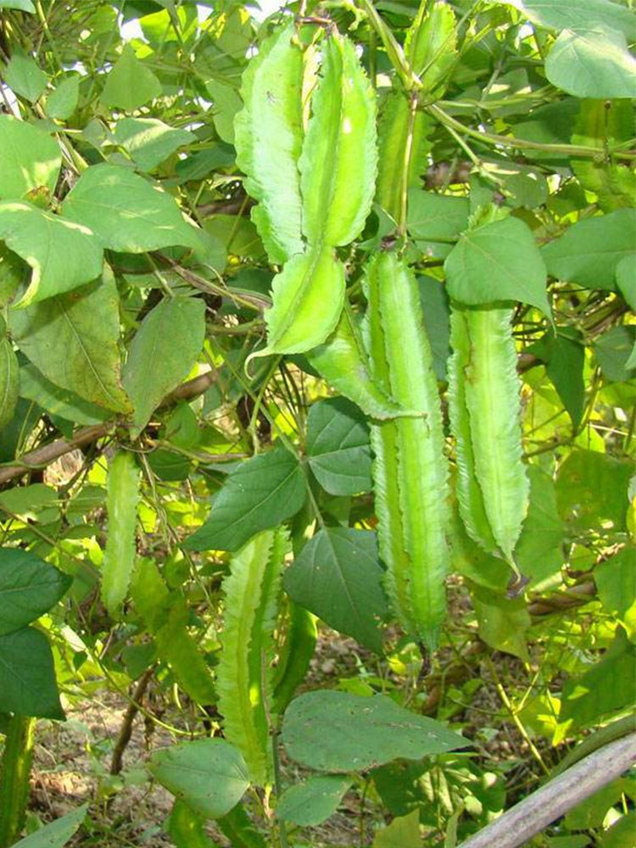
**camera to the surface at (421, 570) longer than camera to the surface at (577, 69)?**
Yes

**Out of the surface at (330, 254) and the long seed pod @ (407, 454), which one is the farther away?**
The long seed pod @ (407, 454) is further.

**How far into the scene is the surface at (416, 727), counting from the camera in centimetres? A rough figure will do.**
Close to 66 cm.

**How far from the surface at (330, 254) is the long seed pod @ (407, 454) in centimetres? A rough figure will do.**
Somewhere around 13 cm.

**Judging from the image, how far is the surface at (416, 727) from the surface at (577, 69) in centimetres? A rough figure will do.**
About 28 cm, straight-line.

